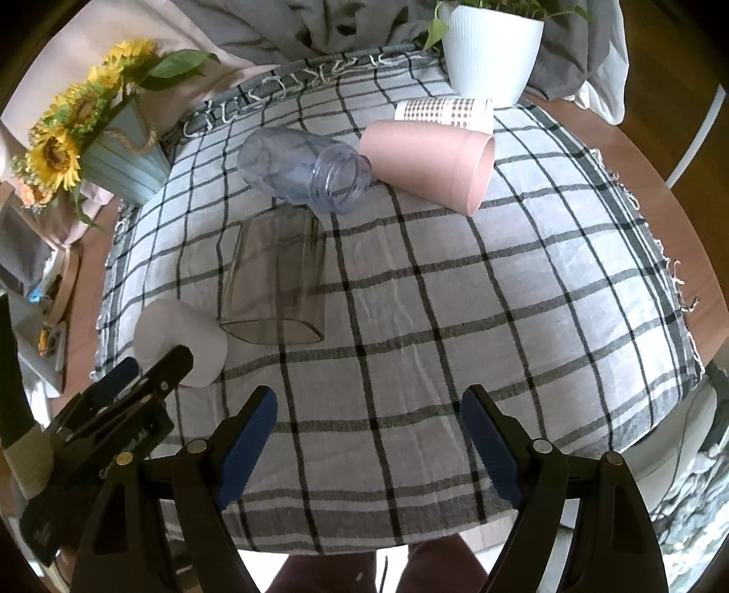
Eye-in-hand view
(1) Tell me the distance between point [478, 469] and point [366, 304]. (Unit: centimetres) Format: JSON
Solution: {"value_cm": 14.7}
(2) Tell me the distance between the camera and point [500, 388]. (Unit: centimetres) Format: JSON
Solution: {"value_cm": 17.8}
(3) i need the depth for point [544, 241]
(Unit: centimetres) Format: JSON
Solution: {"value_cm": 20.8}
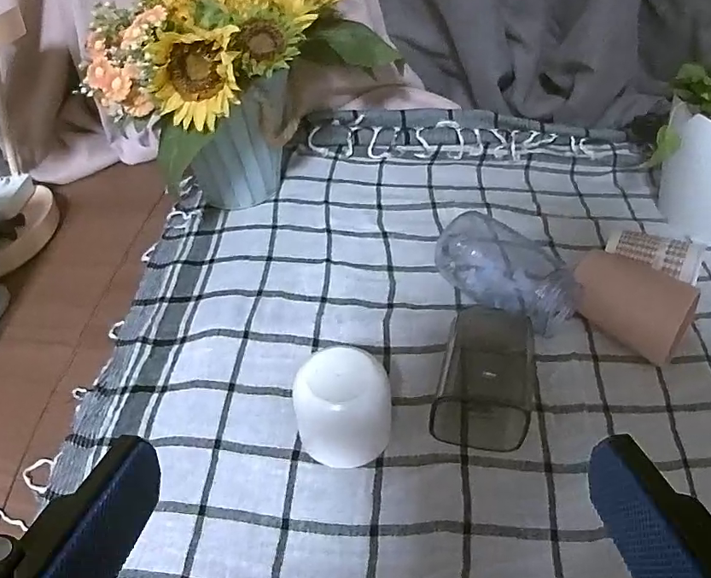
(4) Tell me the distance between point [676, 107] and point [469, 528]. (Unit: centimetres) Format: JSON
Solution: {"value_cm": 47.4}
(5) Tell me the distance between the camera and point [469, 528]. (Unit: centimetres) Format: JSON
Solution: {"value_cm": 31.3}
(6) i need the depth for point [369, 26]
(Unit: centimetres) Format: JSON
Solution: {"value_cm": 59.2}
